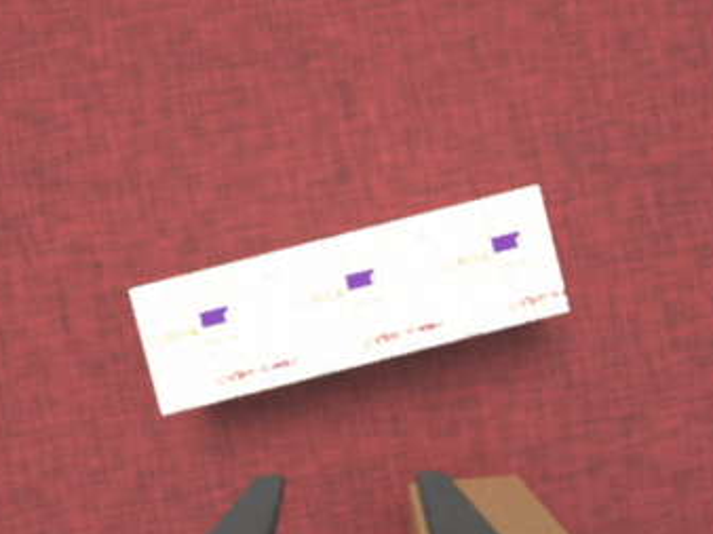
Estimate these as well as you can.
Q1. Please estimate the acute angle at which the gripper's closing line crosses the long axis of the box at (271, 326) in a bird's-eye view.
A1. 14 deg

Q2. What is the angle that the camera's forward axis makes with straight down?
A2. 3 deg

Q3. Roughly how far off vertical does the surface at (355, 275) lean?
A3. 90 deg

